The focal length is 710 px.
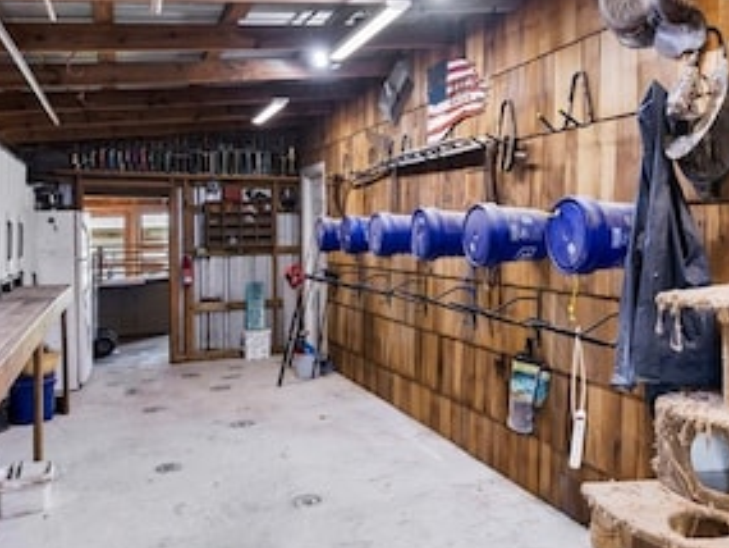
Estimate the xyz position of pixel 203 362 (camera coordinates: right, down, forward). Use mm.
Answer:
(-1851, 1050, 9451)

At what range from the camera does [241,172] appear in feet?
32.1

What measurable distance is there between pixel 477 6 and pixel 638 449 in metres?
2.69

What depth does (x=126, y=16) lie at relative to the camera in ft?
16.7

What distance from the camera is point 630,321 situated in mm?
2718

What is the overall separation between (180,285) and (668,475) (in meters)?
7.84

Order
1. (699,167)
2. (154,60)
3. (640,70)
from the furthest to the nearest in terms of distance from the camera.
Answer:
(154,60)
(640,70)
(699,167)

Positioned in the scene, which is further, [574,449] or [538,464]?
[538,464]

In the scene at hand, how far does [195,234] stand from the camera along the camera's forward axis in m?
9.66

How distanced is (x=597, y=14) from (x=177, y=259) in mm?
6983

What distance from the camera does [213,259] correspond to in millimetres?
9811

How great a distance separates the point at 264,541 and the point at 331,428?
2.14 metres

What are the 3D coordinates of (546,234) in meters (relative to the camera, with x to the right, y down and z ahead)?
(0.91, -0.20, 3.44)

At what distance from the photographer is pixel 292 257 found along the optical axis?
990cm

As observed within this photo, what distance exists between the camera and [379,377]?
6931 mm

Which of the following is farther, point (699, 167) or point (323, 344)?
point (323, 344)

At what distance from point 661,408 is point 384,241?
3.20m

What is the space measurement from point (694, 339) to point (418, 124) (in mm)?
3730

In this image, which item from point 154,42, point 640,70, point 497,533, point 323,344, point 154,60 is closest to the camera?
point 640,70

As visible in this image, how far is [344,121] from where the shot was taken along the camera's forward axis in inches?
316

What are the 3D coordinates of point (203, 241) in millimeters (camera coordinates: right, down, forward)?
(-1932, -435, 9715)

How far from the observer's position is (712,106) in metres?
2.42

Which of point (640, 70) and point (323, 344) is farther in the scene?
point (323, 344)
